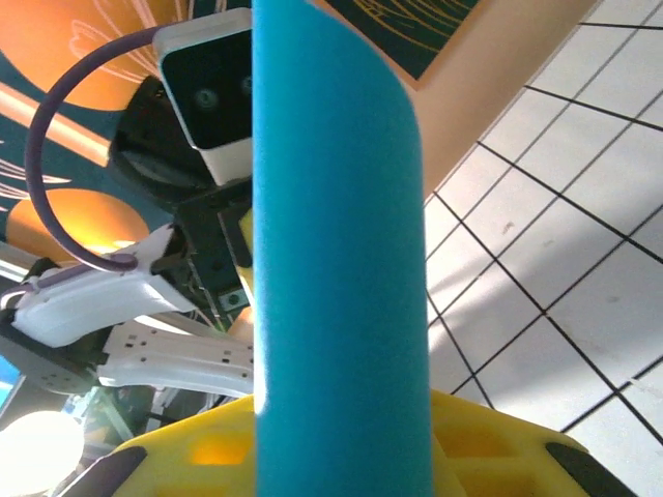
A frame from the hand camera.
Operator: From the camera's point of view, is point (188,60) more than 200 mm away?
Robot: no
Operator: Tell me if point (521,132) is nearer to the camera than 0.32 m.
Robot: no
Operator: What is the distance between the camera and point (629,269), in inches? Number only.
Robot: 14.2
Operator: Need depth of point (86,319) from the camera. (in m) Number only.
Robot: 0.361
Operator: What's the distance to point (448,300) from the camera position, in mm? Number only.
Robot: 530
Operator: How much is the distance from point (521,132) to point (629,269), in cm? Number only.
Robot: 26.9
